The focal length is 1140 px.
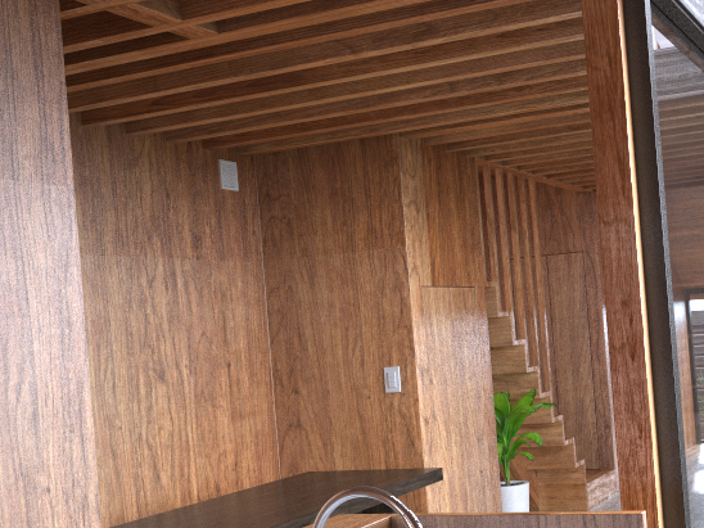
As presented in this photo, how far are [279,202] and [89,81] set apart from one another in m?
1.90

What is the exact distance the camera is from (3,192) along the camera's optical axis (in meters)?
2.73

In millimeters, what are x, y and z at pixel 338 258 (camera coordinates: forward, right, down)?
(5773, -65, -24)

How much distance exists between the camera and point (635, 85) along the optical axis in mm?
3040

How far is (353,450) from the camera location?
5713 millimetres

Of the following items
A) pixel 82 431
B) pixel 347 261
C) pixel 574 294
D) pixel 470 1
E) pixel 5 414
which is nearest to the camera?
pixel 5 414

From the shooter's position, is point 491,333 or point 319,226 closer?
point 319,226

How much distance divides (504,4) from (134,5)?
1075mm

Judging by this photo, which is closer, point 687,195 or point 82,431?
point 82,431

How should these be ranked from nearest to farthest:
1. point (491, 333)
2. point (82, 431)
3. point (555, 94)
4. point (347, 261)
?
point (82, 431), point (555, 94), point (347, 261), point (491, 333)

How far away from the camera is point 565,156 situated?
6704 millimetres

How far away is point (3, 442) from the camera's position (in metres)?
2.64

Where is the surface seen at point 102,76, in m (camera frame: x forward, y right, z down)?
(4.13, -0.86, -0.65)

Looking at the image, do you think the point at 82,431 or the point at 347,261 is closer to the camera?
the point at 82,431

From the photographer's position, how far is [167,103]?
15.4 feet

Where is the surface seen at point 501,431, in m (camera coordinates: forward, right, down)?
(6.73, 0.89, 1.00)

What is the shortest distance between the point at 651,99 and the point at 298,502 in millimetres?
2147

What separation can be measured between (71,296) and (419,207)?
10.1 ft

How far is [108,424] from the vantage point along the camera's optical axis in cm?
483

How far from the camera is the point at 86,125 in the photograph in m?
4.89

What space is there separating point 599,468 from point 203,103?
509 centimetres

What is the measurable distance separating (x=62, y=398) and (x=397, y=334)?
116 inches

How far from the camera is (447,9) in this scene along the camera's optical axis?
3502 mm
